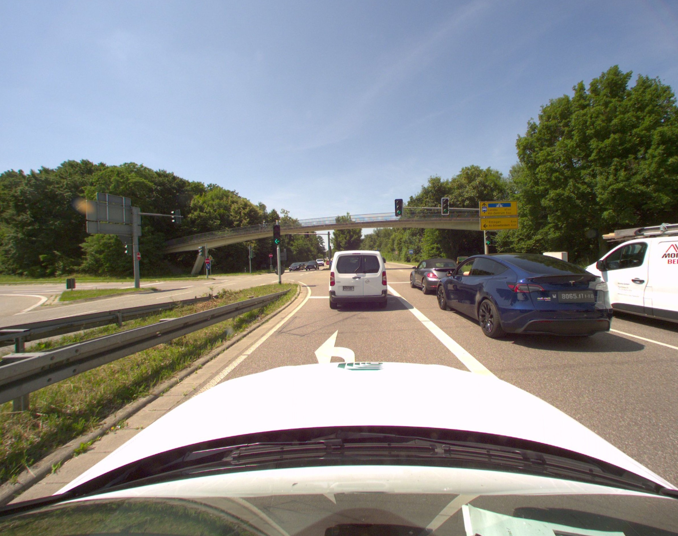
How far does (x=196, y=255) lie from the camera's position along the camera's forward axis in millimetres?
53155

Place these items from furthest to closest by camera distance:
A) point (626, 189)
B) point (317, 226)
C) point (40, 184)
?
point (40, 184)
point (317, 226)
point (626, 189)

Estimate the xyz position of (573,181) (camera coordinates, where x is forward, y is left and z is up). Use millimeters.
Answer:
(17979, -16276, 5930)

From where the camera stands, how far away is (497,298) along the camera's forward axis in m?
4.81

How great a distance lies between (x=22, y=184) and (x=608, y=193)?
275 feet

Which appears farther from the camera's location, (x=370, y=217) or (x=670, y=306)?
(x=370, y=217)

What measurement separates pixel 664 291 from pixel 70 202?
67.2 m

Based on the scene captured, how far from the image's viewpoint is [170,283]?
28.4m

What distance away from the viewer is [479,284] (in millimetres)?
5510

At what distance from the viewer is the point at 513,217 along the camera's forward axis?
2520cm

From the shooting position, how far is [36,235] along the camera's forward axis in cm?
4830

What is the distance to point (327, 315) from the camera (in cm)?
779

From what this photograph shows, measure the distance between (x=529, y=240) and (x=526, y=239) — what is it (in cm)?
24

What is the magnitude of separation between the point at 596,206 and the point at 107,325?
26.8m

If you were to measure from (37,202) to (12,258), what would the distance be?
9923mm

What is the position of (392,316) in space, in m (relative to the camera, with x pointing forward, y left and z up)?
(7.37, -1.46, -1.27)

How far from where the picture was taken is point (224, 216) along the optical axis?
58.1 metres

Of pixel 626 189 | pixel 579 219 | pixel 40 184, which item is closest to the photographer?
pixel 626 189

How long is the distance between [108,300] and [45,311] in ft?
9.28

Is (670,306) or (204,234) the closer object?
(670,306)

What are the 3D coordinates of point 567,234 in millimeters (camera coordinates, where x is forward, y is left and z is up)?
(20777, -18165, 2645)

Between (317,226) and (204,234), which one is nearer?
(317,226)

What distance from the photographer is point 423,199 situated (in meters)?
38.3
